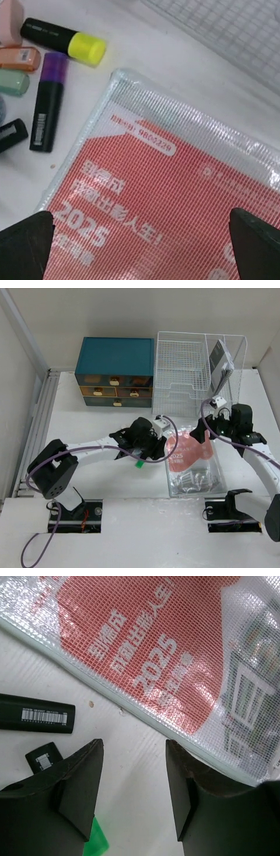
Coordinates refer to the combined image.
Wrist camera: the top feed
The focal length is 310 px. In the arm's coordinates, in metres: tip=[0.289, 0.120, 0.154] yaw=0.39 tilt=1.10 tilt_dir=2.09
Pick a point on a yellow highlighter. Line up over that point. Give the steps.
Yellow highlighter: pixel (61, 39)
Where the gripper would land: (181, 228)
Error right in the image ≈ -0.117 m
Error up in the image ≈ 0.195 m
Image right, in the arm's axes = (cos(yaw), sin(yaw)) = (cos(0.39), sin(0.39)) = (0.925, 0.380)
Image up, in the arm's axes = (-sin(yaw), cos(yaw)) = (-0.380, 0.925)
Move = error right × image right + error up × image up = -0.117 × (0.925, 0.380) + 0.195 × (-0.380, 0.925) = (-0.182, 0.136) m
Goal = tip + move = (0.289, 0.120) + (-0.182, 0.136) = (0.107, 0.256) m
Distance to move = √((-0.182)² + 0.136²) = 0.227 m
Already lined up (within 0.02 m)? 0.227 ≥ 0.02, so no
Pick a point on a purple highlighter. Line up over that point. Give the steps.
Purple highlighter: pixel (48, 101)
Where the gripper would land: (181, 228)
Error right in the image ≈ -0.130 m
Error up in the image ≈ 0.129 m
Image right, in the arm's axes = (cos(yaw), sin(yaw)) = (cos(0.39), sin(0.39)) = (0.925, 0.380)
Image up, in the arm's axes = (-sin(yaw), cos(yaw)) = (-0.380, 0.925)
Move = error right × image right + error up × image up = -0.130 × (0.925, 0.380) + 0.129 × (-0.380, 0.925) = (-0.169, 0.070) m
Goal = tip + move = (0.289, 0.120) + (-0.169, 0.070) = (0.120, 0.190) m
Distance to move = √((-0.169)² + 0.070²) = 0.183 m
Already lined up (within 0.02 m)? 0.183 ≥ 0.02, so no
